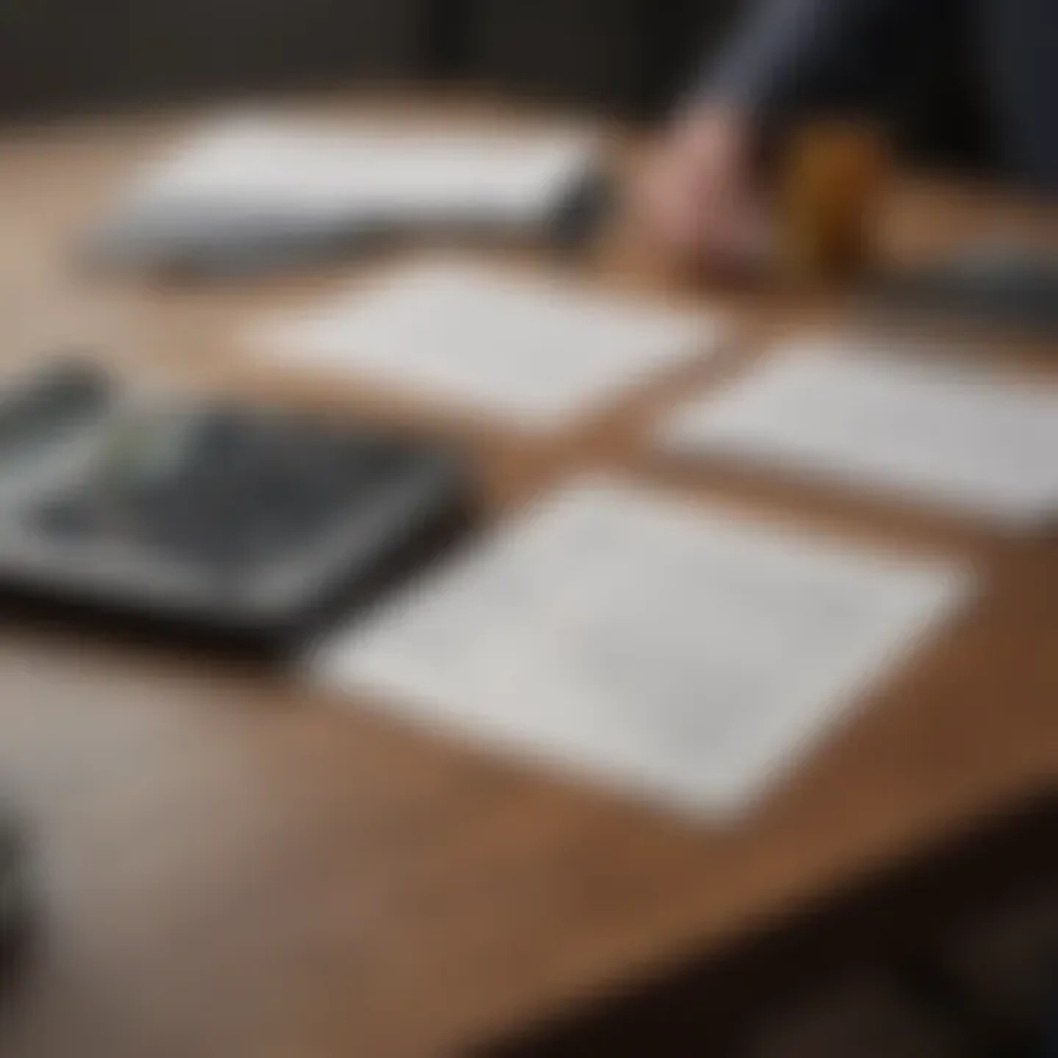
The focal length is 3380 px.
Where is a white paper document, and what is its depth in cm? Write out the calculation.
Location: (645, 644)
Endpoints: (310, 661), (969, 591)
Span in the image = √((969 − 310)² + (661 − 591)²) = 663 px
Actual span ≈ 34.0 cm
Depth = focal length × actual span / span in the image = 3380 × 34.0 / 663 = 173.3 cm
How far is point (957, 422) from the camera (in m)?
1.988
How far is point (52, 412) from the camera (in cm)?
196.9
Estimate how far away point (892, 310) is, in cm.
217.1
